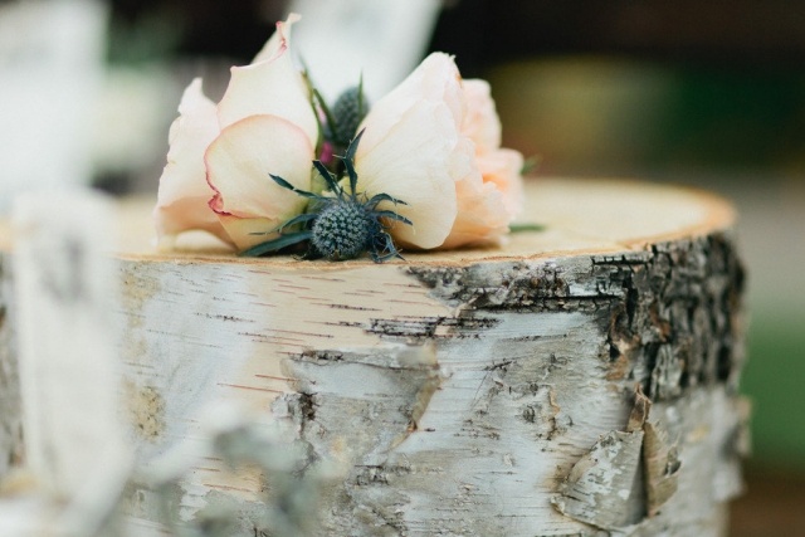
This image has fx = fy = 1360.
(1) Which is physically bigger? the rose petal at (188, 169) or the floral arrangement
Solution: The floral arrangement.
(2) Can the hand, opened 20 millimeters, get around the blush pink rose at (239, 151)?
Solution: No.
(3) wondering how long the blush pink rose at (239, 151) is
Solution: 88 millimeters.
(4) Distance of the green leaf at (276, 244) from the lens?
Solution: 464 millimeters.
